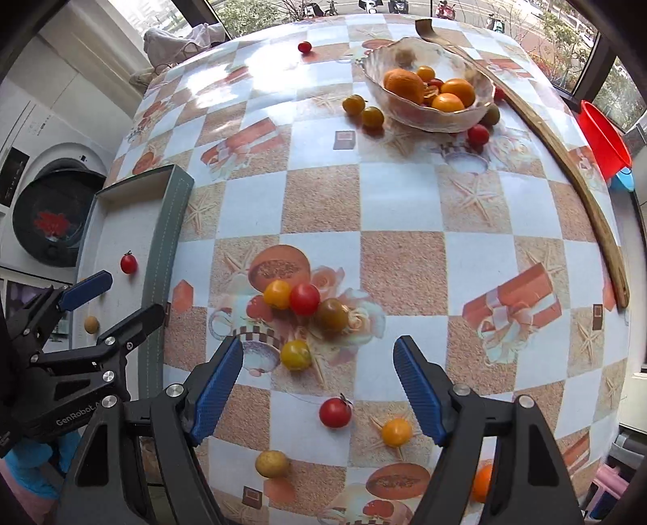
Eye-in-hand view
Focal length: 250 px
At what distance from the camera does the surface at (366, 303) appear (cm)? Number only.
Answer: 17.9
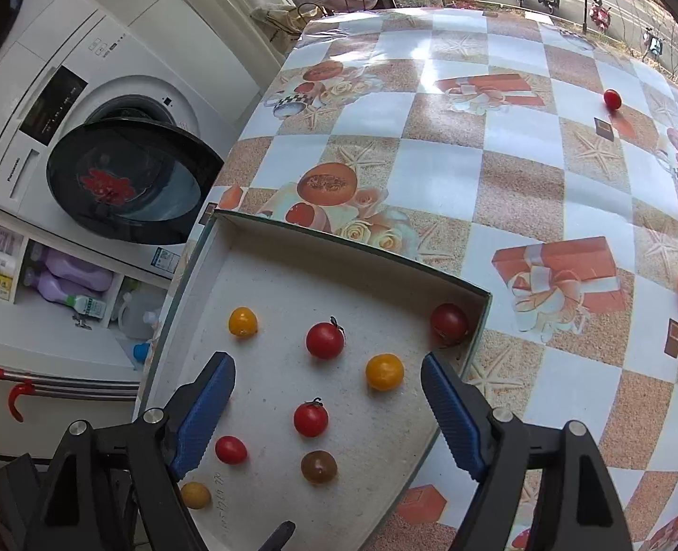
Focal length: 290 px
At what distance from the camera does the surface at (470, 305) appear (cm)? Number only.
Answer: 14.8
